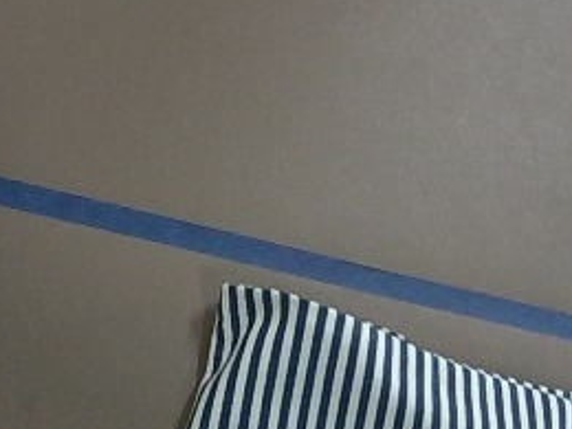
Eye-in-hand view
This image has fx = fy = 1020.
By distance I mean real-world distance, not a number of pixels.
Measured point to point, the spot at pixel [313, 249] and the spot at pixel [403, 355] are 5.0 cm apart.
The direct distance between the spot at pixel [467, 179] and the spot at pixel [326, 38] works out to 7.7 cm.
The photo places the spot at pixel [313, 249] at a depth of 36.8 cm.
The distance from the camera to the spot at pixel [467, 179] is 39.0 cm.
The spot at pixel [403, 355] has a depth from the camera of 35.2 cm.
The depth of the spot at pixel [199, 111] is 37.4 cm.
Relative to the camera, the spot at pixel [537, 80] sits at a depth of 41.2 cm.
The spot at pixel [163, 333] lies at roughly 34.6 cm from the camera.
